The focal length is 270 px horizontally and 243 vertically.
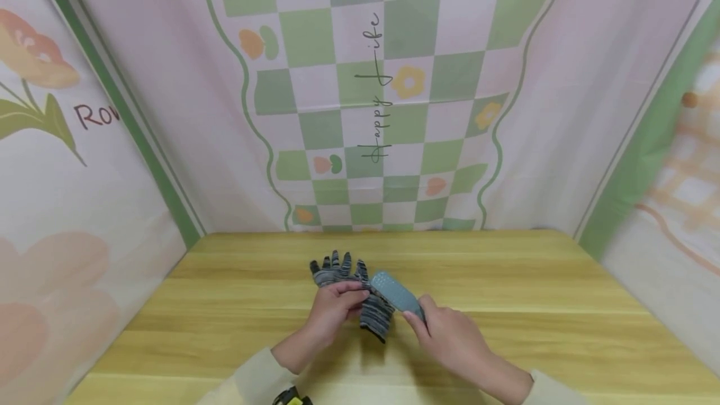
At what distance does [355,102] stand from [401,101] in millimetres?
87

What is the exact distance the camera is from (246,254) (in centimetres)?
70.1

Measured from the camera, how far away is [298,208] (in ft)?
2.36

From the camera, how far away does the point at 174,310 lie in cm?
56.2

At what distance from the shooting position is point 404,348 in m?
0.47

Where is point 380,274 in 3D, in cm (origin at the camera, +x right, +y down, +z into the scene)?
(5.5, 13.3, 44.3)

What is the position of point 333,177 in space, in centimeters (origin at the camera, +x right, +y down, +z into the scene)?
(-3.0, -6.5, 63.0)

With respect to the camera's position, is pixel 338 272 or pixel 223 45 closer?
pixel 223 45

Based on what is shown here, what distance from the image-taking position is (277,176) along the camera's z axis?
2.105 feet

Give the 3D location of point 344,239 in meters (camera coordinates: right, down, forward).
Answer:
(-0.004, 0.111, 0.735)

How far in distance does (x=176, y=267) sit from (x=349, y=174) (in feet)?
1.66

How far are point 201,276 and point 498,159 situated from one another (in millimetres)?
760

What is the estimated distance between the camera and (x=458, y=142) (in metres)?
0.56

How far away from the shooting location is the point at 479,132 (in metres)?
0.56

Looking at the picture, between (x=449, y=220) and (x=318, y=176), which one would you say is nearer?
(x=318, y=176)

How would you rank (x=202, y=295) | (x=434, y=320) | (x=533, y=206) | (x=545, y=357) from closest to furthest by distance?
(x=434, y=320) < (x=545, y=357) < (x=202, y=295) < (x=533, y=206)

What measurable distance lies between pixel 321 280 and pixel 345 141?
343mm

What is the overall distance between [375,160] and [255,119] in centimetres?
26.8

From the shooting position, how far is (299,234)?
30.50 inches

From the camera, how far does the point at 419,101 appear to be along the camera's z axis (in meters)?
0.51

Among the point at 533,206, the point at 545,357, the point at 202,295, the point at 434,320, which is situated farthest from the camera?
the point at 533,206

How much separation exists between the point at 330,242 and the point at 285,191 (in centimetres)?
19.2

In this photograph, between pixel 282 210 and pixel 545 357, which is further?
pixel 282 210
